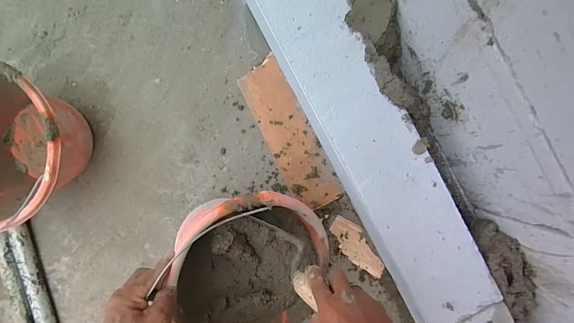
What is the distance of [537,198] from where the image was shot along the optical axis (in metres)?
0.32

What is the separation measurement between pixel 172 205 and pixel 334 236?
322mm

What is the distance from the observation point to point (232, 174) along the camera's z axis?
613 mm

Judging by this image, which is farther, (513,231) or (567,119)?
(513,231)

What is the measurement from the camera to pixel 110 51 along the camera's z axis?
1.983 feet

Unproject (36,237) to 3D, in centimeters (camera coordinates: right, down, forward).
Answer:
(-49.5, 15.0, 62.4)

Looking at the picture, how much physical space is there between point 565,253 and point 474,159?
13.2 cm

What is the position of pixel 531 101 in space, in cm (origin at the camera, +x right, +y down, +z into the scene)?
(20.9, -5.1, 27.0)

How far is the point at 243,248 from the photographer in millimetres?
464

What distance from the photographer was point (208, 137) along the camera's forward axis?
0.61m

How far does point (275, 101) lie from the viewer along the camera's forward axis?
589 millimetres

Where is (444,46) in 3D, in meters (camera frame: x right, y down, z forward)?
(0.172, -0.125, 0.344)

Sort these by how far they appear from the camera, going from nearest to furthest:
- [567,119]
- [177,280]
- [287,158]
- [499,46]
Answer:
1. [567,119]
2. [499,46]
3. [177,280]
4. [287,158]

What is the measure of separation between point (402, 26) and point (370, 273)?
43.8 centimetres

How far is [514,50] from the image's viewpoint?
260 millimetres

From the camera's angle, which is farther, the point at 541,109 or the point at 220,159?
the point at 220,159

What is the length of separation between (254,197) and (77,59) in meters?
0.47

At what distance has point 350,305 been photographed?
33.1 centimetres

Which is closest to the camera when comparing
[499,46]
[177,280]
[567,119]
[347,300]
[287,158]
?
[567,119]

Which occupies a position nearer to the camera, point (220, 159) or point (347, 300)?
point (347, 300)

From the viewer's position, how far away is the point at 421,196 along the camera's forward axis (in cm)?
39.7

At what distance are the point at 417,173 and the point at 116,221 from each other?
563 millimetres

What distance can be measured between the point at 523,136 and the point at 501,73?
63 millimetres
